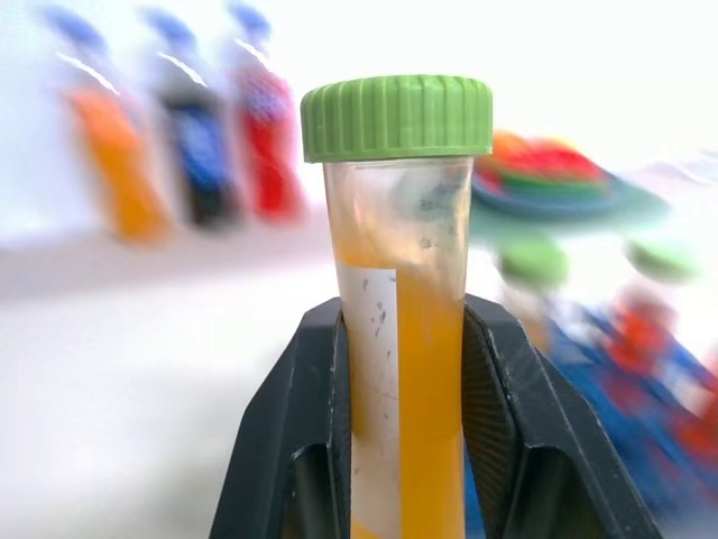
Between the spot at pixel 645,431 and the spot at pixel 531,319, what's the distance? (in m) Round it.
0.08 metres.

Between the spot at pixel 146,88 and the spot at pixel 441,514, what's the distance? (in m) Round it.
0.56 metres.

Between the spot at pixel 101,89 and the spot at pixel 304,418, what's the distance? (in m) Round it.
0.56 metres.

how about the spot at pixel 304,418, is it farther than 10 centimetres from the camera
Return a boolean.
False

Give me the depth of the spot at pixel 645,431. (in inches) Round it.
9 inches.

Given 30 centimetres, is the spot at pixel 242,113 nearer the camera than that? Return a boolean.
False

